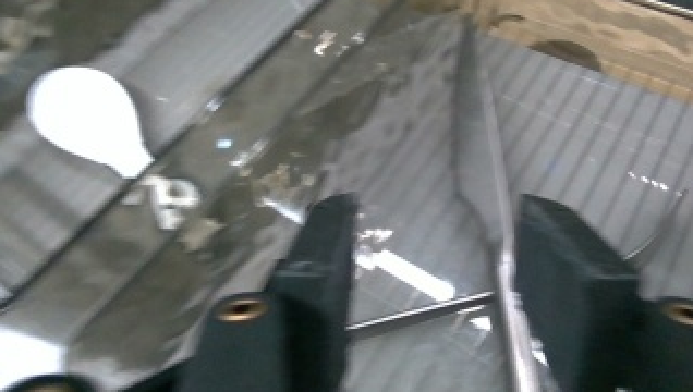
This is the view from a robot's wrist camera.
camera to pixel (419,133) distance pls
A) 37.0 centimetres B) 58.7 centimetres C) 23.3 centimetres D) 93.1 centimetres
C
Distance of the knife at (484,177) from the lens?
A) 12.7 centimetres B) 7.5 centimetres C) 21.5 centimetres
C
From where this photo was taken, how far away is pixel (160,173)?
A) 15.4 centimetres B) 8.0 centimetres C) 4.2 centimetres
A
Of the two, pixel (173,25) and pixel (659,179), which one is farther back?
A) pixel (173,25) B) pixel (659,179)
A
How much distance separates the camera from pixel (487,7)?
A) 13.6 centimetres B) 25.8 centimetres
B
What's the z-distance of pixel (539,149) from the camera?
A) 43.2 centimetres B) 21.8 centimetres C) 169.5 centimetres D) 85.6 centimetres
B
what is distance of pixel (44,301) to the camera
A) 27.4 centimetres B) 7.4 centimetres C) 14.2 centimetres D) 52.7 centimetres
C
